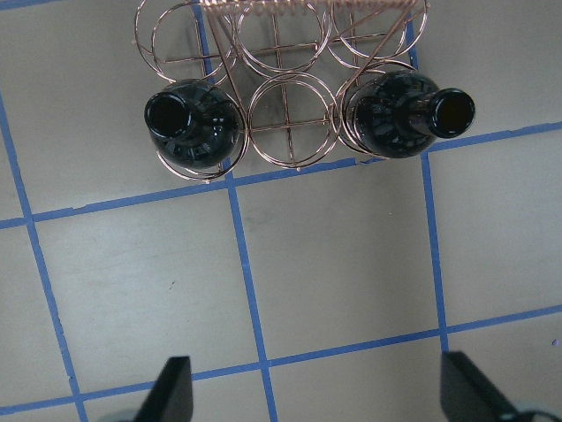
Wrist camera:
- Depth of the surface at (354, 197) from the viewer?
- Roughly 49.9 centimeters from the viewpoint.
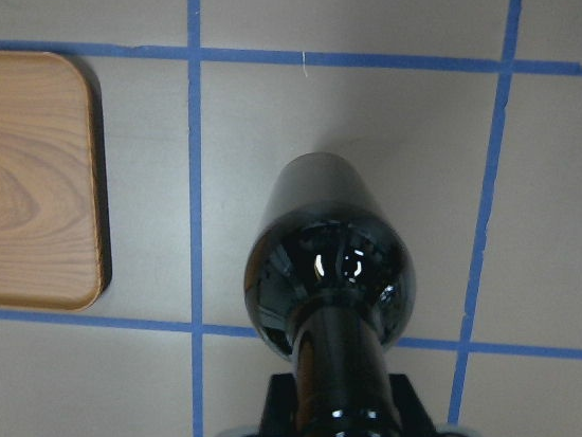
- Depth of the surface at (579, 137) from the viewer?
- Roughly 37.9 centimeters from the viewpoint.
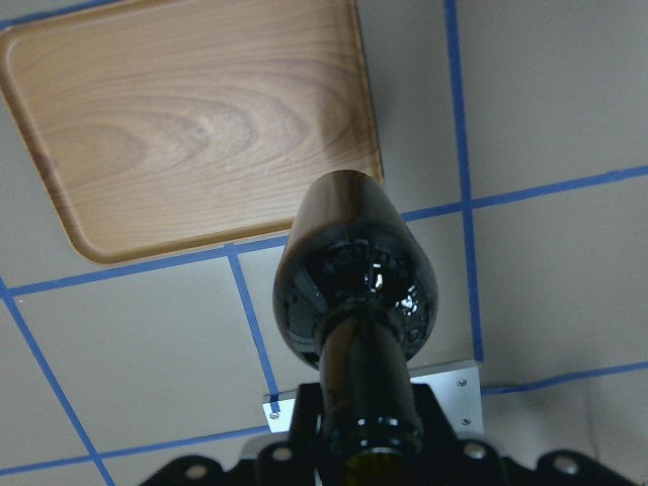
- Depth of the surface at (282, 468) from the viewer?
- Roughly 10.8 centimeters from the viewpoint.
